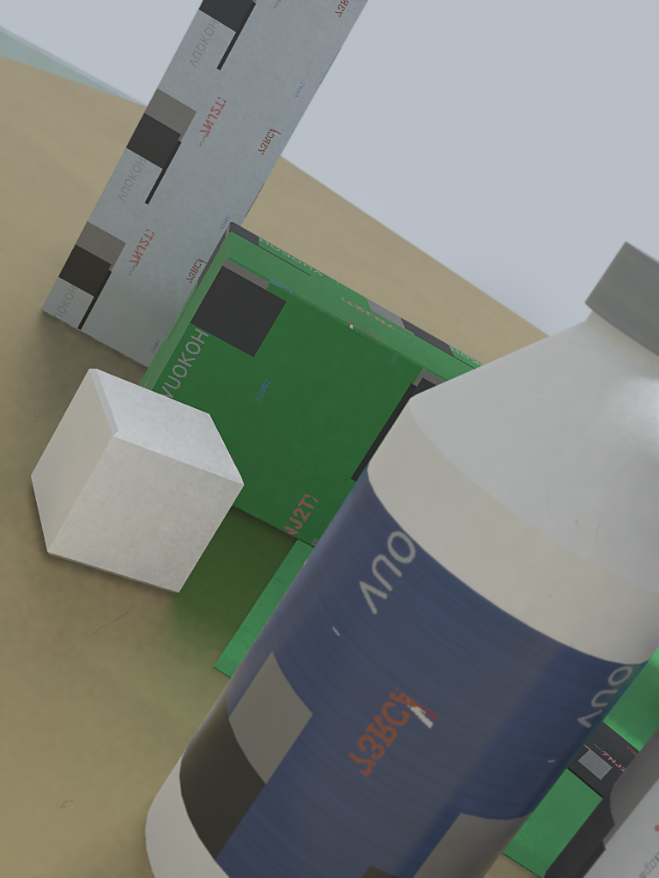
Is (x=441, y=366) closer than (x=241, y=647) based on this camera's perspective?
No

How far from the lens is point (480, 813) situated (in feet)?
0.710

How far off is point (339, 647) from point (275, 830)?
0.120 feet

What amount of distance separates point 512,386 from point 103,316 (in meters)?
0.312

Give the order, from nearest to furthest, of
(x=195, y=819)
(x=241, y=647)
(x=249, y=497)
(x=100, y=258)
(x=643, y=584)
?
(x=643, y=584), (x=195, y=819), (x=241, y=647), (x=249, y=497), (x=100, y=258)

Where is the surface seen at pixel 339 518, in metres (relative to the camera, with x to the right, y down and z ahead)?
(0.002, 0.015, 0.229)

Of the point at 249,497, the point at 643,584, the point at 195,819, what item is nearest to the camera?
the point at 643,584

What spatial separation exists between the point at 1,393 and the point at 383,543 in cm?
22.5

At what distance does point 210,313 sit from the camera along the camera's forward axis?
396 mm

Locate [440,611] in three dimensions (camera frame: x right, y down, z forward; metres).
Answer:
(0.019, 0.029, 0.205)

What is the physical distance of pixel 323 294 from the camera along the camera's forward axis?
42.2cm

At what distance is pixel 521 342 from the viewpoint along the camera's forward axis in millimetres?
1187

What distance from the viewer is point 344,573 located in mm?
218

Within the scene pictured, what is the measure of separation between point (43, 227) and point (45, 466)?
0.289 metres

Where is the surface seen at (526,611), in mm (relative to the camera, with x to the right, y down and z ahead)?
(33, 29, 201)

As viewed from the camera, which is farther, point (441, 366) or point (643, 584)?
point (441, 366)

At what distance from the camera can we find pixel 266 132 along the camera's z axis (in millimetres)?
472

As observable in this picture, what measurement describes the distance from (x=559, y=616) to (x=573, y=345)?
4.8 centimetres

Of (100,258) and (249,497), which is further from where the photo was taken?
(100,258)

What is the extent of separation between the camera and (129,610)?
32.2 cm

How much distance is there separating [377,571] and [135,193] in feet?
1.002

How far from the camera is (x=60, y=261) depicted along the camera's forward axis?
1.874ft

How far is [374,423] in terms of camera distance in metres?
0.414
